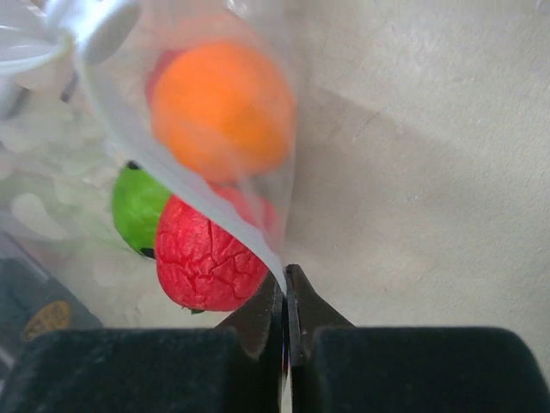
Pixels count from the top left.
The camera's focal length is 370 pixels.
| distance camera to the spot at pixel (505, 21) (metres) | 0.214 |
| direct distance the spot at pixel (519, 138)–the spot at pixel (475, 268) (metres) | 0.080 |
| depth of the spot at pixel (506, 42) (metres) | 0.214 |
| depth of the spot at pixel (454, 157) (metres) | 0.226 |
| distance from camera to the spot at pixel (519, 138) (metres) | 0.209 |
| camera range to the spot at pixel (520, 249) (metres) | 0.208 |
| the spot at pixel (475, 268) z-depth (metres) | 0.218 |
| depth reading for the spot at pixel (536, 97) (metres) | 0.206 |
